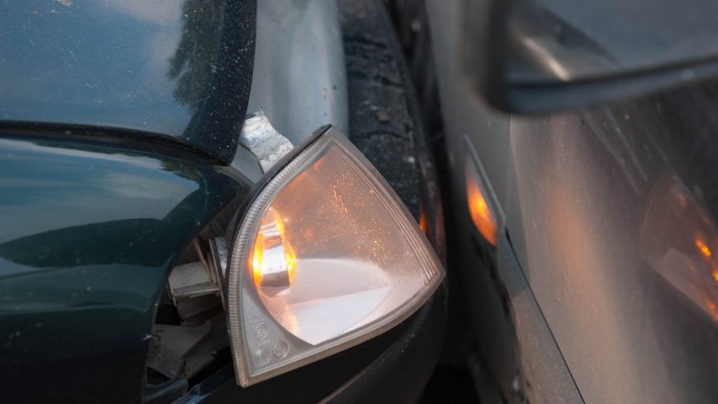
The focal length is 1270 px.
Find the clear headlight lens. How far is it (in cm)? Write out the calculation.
Pixel: (323, 262)
Opposite edges: (245, 384), (379, 174)
Apparent size = sqrt((379 - 245)^2 + (384 - 174)^2) = 249 px
Real size ≈ 21.0 cm
Distance from the camera = focal length * real size / apparent size = 1270 * 21.0 / 249 = 107.1 cm
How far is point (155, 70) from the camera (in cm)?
103.8
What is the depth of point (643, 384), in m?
0.940
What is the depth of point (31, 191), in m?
0.941
